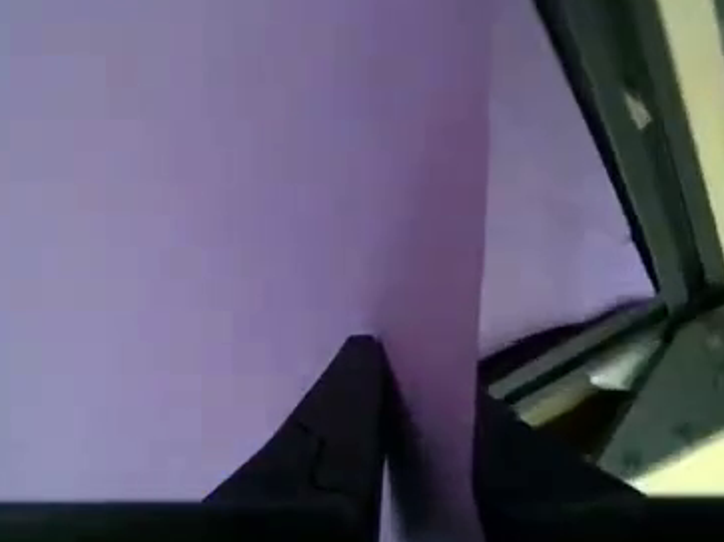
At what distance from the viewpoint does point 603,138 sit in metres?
0.169

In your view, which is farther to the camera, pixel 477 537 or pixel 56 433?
pixel 56 433

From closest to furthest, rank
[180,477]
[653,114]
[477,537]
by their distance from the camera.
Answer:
[477,537], [653,114], [180,477]

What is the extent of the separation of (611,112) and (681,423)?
0.401 ft

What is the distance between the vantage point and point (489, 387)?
0.689ft

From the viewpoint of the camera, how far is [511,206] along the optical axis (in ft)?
0.601

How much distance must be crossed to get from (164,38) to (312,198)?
2.11 inches

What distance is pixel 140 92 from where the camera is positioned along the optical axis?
148 mm

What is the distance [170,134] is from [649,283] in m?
0.144

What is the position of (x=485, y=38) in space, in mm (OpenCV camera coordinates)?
(30, -57, 159)

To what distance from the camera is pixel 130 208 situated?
0.163m

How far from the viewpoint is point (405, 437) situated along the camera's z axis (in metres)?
0.085

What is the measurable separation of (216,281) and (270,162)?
3.8 cm

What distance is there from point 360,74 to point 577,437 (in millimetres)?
156

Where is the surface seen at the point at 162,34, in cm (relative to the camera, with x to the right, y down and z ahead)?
(-4.5, -5.3, 14.3)

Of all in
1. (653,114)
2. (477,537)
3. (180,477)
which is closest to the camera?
(477,537)

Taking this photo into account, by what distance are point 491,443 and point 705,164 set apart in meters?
0.158

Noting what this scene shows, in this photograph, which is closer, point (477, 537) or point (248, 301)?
point (477, 537)

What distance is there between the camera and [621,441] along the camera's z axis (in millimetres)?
228

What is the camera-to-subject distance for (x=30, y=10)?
134 mm

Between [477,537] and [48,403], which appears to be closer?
[477,537]

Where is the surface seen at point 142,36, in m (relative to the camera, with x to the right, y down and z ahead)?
(-0.050, -0.053, 0.142)

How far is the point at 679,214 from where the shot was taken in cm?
18.4
